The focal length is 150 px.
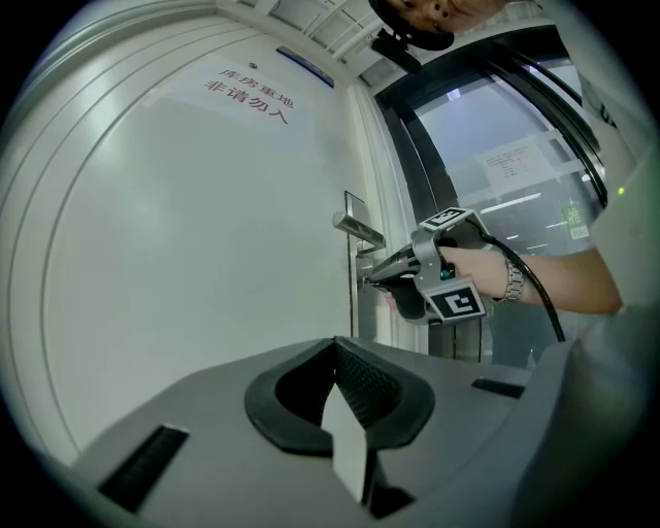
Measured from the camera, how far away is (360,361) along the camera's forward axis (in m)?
0.081

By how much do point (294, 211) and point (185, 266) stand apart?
164 mm

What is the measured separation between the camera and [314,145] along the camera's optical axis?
289mm

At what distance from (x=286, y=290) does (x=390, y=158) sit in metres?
0.544

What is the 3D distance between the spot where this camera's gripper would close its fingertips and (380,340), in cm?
24.9

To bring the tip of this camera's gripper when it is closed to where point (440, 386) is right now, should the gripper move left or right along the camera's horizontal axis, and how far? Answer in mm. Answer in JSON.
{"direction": "right", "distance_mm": 41}

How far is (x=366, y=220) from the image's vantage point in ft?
1.171

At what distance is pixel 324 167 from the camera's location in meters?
0.297

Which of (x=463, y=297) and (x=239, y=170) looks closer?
(x=463, y=297)

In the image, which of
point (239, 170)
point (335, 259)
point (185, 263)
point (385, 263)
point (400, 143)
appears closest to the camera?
point (185, 263)

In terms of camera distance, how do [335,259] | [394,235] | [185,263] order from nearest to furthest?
[185,263], [335,259], [394,235]

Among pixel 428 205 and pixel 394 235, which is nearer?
pixel 394 235

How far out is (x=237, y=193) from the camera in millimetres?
175

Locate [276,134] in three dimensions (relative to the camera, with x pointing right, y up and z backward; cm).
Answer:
(-9.8, 23.6, -22.8)

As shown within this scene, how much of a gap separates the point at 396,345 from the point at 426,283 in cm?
22.2

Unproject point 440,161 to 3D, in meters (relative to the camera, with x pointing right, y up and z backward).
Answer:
(0.557, 0.516, -0.606)

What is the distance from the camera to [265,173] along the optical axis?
206mm

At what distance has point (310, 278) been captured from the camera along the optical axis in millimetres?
232

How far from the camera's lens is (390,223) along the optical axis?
375mm

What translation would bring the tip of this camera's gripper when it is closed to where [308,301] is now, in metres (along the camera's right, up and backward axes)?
(-0.039, -0.002, -0.112)

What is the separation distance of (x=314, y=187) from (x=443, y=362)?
0.296 m

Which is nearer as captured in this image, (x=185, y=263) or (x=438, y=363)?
(x=438, y=363)

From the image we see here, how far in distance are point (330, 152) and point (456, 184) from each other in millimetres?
628

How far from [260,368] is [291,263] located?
6.13 inches

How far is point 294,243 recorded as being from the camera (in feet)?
0.731

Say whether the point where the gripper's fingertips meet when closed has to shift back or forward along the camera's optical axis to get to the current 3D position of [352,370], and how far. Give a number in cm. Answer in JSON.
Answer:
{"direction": "back", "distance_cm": 2.4}

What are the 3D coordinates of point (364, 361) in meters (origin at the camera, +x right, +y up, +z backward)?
(0.019, -0.055, -0.078)
